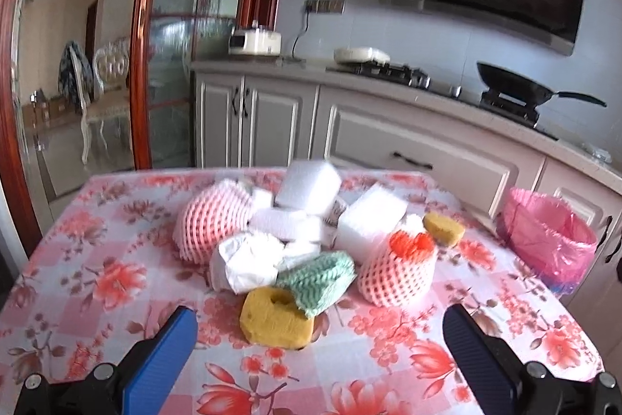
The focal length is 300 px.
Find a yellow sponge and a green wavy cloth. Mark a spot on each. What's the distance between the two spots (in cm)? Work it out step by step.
Yellow sponge: at (272, 320), depth: about 25.8 cm
Green wavy cloth: at (317, 283), depth: about 27.4 cm
Offset in the image plane: about 5.2 cm
Depth offset = 27.4 - 25.8 = 1.6 cm
Distance = sqrt(offset in the image plane^2 + depth offset^2) = sqrt(5.2^2 + 1.6^2) = 5.4 cm
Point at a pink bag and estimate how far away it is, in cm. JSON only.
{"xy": [539, 226], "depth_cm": 41.6}
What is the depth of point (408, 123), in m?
0.799
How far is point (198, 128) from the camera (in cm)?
139.8
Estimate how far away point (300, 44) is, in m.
1.483
